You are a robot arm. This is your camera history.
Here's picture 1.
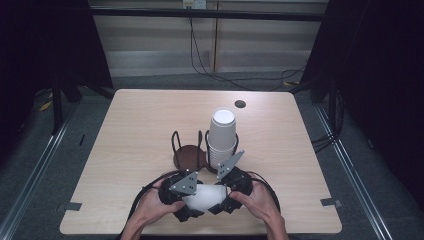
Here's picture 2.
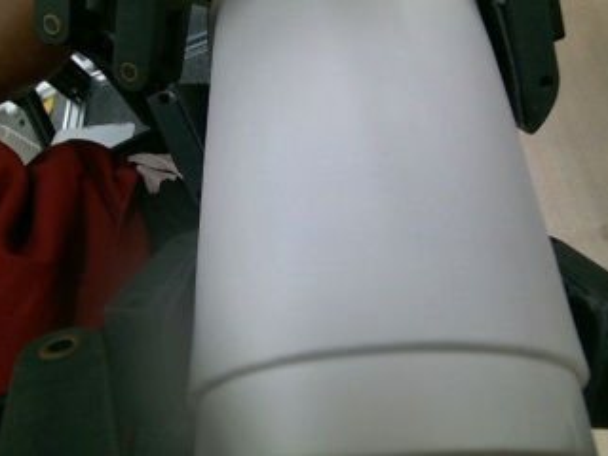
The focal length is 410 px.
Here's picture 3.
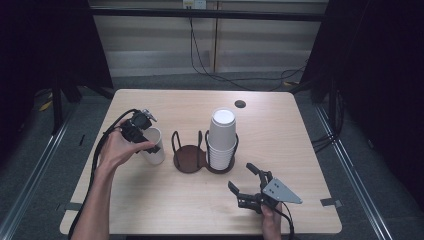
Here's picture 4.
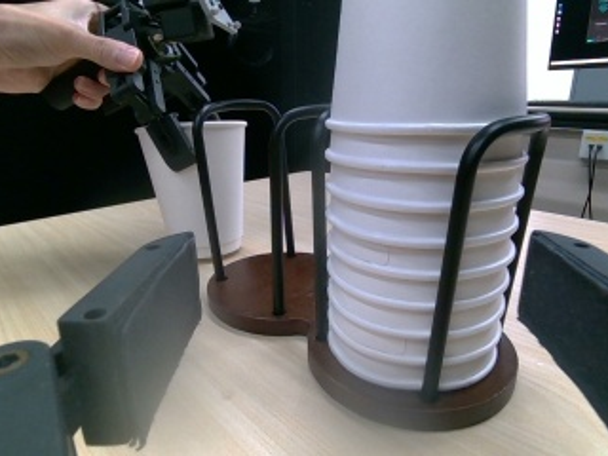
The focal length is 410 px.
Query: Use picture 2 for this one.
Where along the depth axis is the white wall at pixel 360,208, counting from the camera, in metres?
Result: 0.056m
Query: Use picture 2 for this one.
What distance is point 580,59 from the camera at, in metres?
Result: 0.165m
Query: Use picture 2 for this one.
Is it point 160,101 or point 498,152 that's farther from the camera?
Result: point 160,101
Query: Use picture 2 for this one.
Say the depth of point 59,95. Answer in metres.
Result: 1.141m
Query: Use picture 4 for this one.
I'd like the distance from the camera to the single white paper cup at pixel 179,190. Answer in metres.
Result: 0.334m
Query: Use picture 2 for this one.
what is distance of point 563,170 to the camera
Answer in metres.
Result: 0.151m
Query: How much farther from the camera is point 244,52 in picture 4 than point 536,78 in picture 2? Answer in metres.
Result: 1.407m
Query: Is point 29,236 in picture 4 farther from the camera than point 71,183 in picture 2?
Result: yes
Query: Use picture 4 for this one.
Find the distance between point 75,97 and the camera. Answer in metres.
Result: 0.339m
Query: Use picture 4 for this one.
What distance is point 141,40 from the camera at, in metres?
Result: 0.315m
